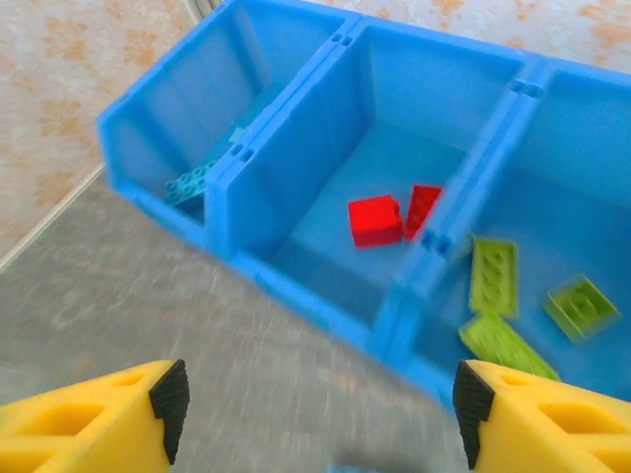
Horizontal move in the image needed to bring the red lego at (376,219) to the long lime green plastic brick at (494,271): right.
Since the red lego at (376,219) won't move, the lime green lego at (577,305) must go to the left in the image to meet it.
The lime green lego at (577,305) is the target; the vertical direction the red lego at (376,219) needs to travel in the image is down.
